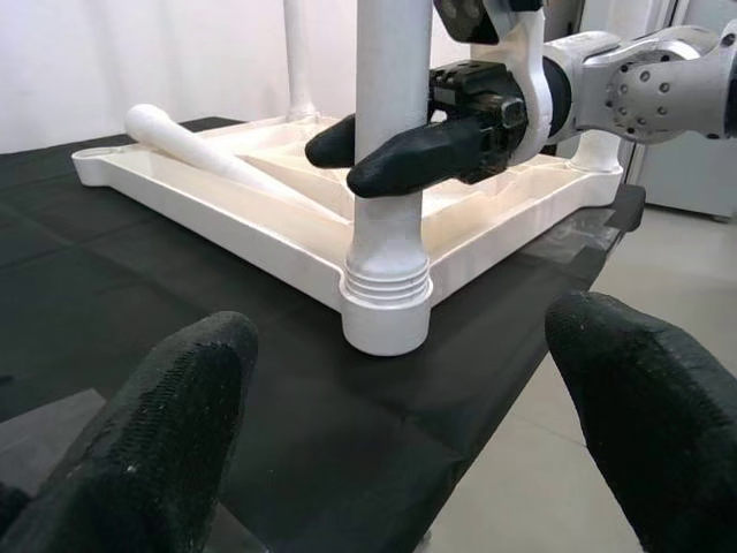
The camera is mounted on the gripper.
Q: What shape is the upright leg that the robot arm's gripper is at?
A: It is a long, round cylinder.
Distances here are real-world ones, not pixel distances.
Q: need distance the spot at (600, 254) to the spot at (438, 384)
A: 229 mm
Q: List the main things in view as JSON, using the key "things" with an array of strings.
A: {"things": ["white plastic frame with upright legs", "white pole lying across the frame", "robot arm with a black gripper", "black-covered gripper fingers in the foreground", "table with a black covering", "white wall", "pale floor"]}
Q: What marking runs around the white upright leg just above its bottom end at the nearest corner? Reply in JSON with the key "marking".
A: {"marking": "raised horizontal rings"}
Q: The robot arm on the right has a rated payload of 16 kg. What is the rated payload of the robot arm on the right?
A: 16 kg
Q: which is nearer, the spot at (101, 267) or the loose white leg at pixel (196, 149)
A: the spot at (101, 267)
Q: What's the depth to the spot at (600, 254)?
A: 403 mm
